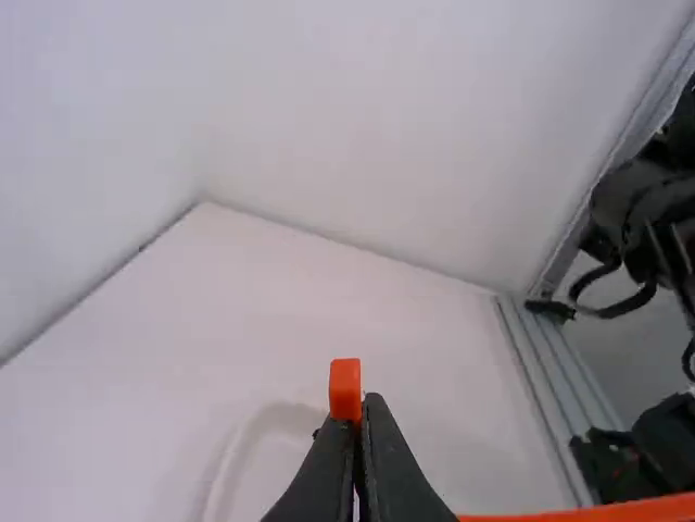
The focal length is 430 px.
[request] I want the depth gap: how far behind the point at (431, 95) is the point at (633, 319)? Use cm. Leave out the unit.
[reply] 13.0
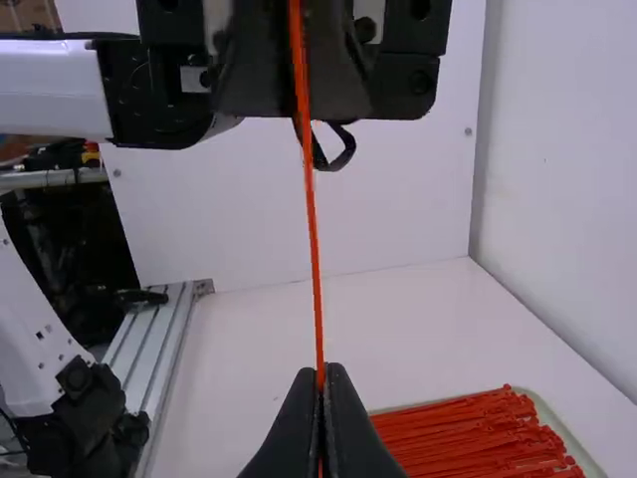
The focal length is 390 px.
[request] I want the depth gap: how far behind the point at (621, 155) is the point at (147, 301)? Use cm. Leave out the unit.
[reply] 24.9
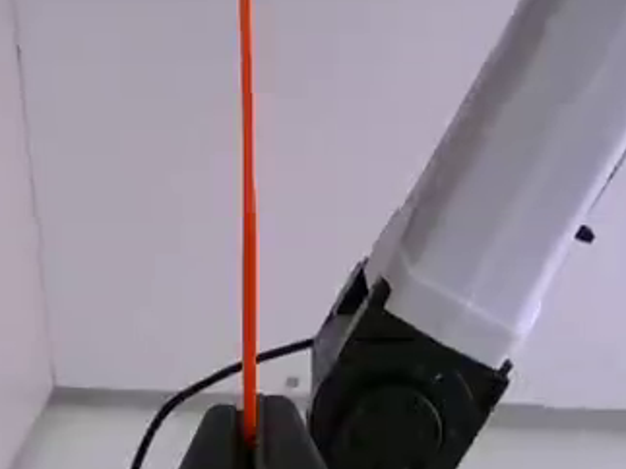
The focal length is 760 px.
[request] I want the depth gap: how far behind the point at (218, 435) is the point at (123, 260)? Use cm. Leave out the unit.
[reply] 80.0
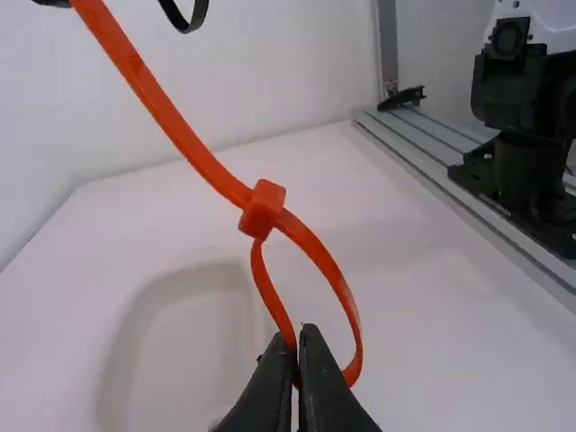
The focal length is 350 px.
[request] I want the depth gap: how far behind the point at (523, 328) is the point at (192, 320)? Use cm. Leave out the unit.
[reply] 7.5
